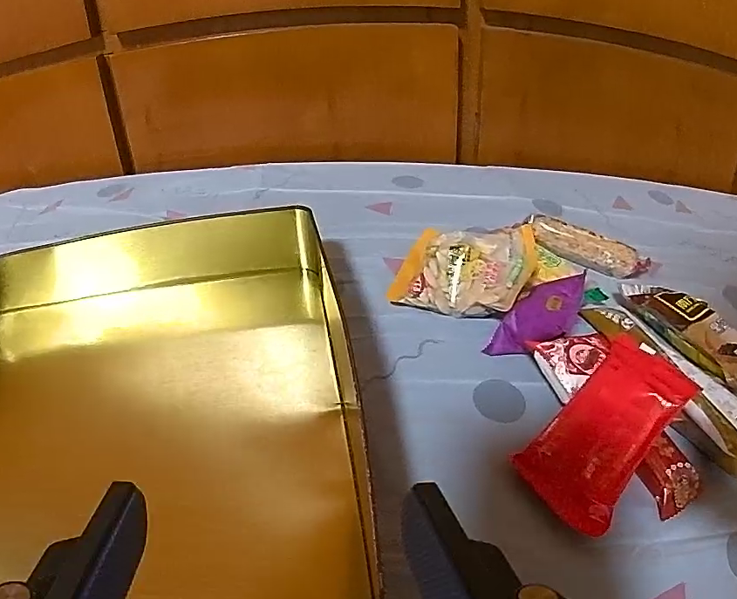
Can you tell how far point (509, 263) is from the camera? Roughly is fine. 339 millimeters
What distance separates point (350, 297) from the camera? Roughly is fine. 359 millimeters
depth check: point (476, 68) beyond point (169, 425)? yes
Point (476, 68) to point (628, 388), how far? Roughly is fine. 387 millimeters
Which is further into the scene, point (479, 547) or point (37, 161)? point (37, 161)
